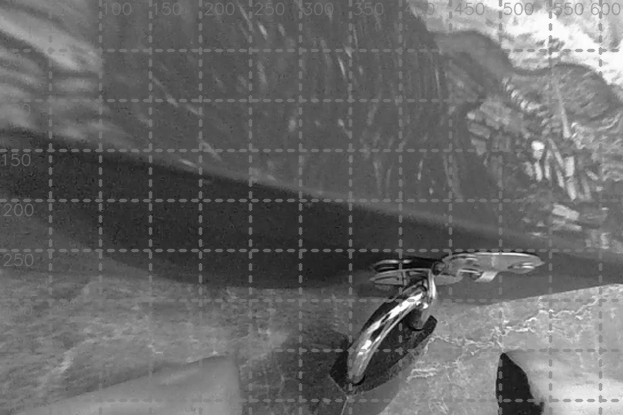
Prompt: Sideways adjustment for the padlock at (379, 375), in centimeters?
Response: 0.3 cm to the right.

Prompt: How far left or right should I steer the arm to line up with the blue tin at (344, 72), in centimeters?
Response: 0.3 cm to the left.

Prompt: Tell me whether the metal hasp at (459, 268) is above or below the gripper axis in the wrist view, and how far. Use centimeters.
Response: 2.6 cm up.

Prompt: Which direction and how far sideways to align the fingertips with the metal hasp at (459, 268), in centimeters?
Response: 1.7 cm to the right.

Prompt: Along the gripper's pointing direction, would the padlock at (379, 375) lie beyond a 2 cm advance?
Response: No.

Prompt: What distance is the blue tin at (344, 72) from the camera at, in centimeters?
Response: 5.8 cm.

